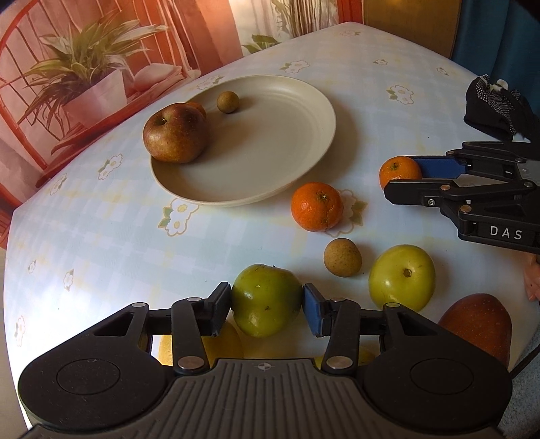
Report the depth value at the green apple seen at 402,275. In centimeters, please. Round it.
13 centimeters.
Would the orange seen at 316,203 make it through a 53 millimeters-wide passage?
Yep.
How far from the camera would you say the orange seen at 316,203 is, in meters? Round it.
0.18 meters.
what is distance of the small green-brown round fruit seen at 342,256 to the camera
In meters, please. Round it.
0.16 meters.
